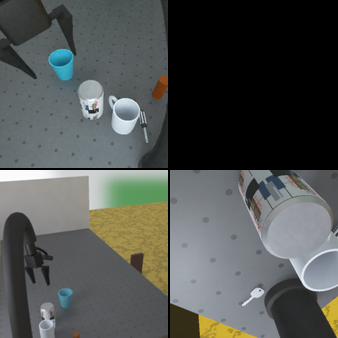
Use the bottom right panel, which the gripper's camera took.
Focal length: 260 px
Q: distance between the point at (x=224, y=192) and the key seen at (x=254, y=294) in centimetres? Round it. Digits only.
19
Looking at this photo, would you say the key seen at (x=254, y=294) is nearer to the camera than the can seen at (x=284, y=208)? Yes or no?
no
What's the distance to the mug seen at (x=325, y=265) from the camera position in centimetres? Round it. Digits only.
36
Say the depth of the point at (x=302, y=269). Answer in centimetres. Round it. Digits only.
31
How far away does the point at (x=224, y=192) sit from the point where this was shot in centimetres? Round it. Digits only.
32
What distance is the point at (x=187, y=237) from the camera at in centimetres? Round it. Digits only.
35
